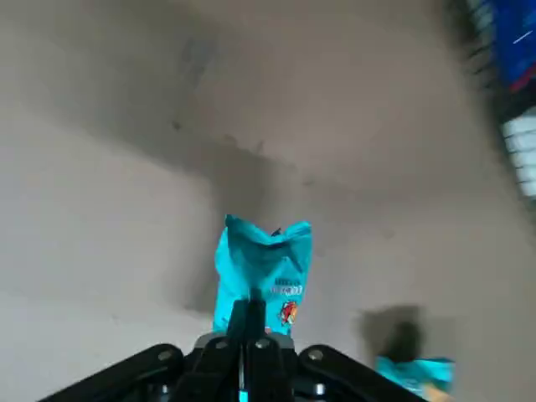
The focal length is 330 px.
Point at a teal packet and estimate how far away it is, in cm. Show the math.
Location: (255, 261)
Endpoints: (218, 273), (306, 277)
Size in the image = √((306 - 218)² + (277 - 273)²) = 88 px
True size ≈ 4.2 cm
Distance from the camera = focal length × true size / size in the image = 330 × 4.2 / 88 = 15.8 cm
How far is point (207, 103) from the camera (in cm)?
21.3
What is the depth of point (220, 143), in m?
0.217
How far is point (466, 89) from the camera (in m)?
0.251
